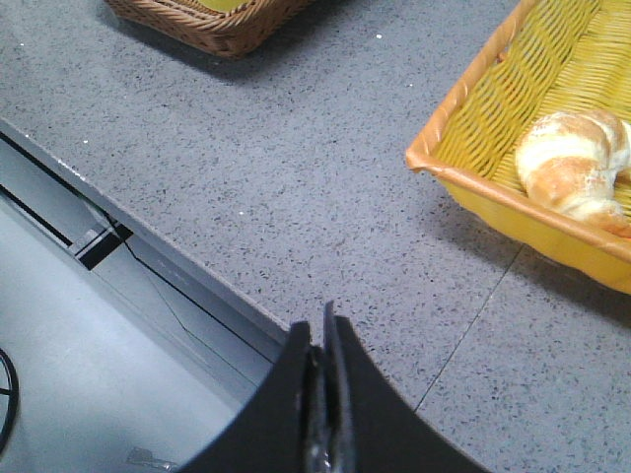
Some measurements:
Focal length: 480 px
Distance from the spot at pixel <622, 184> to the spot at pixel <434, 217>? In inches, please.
about 5.1 in
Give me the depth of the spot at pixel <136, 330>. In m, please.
about 1.199 m
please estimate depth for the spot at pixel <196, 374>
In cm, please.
about 112.7 cm
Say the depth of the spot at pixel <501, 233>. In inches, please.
about 12.1 in
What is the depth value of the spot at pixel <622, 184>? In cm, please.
about 33.8 cm
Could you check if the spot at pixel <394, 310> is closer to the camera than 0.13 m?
no
